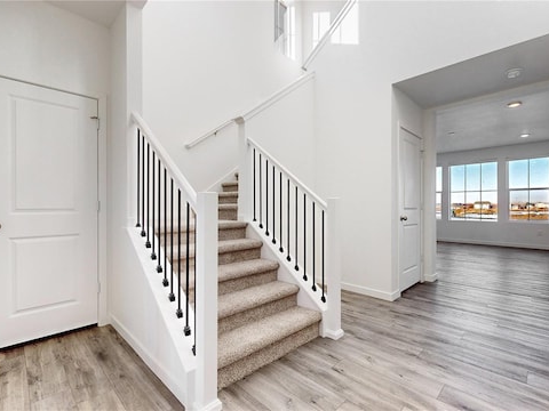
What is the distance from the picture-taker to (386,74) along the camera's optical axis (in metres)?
3.31

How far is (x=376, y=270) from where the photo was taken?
11.1ft

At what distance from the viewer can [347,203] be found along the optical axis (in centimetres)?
370

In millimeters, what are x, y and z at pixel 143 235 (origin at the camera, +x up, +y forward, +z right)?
(-221, 2240, -949)

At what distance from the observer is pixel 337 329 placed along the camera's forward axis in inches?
94.7

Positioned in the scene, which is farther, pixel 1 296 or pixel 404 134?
pixel 404 134

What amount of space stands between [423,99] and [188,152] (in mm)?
2921

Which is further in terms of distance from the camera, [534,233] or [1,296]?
[534,233]

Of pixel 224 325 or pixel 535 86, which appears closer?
pixel 224 325

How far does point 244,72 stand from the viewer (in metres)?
4.25

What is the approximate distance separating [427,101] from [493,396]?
3.22 metres

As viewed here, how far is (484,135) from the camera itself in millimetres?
6237

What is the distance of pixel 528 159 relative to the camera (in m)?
6.97

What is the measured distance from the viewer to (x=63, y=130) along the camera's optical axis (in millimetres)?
2439

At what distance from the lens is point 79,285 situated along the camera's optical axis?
8.24 feet

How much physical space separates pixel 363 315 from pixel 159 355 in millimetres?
1827

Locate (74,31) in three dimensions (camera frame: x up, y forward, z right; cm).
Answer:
(139, 248, -159)

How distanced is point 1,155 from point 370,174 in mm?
3274

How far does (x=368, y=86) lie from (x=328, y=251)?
2138mm

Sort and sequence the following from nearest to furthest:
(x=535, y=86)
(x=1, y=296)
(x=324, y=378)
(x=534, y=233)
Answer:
(x=324, y=378), (x=1, y=296), (x=535, y=86), (x=534, y=233)

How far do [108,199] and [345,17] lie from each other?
132 inches

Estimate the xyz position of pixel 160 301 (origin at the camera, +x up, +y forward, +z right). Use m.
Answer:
(-0.57, 1.83, -0.67)

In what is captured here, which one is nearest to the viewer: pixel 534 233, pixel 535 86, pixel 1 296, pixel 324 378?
pixel 324 378
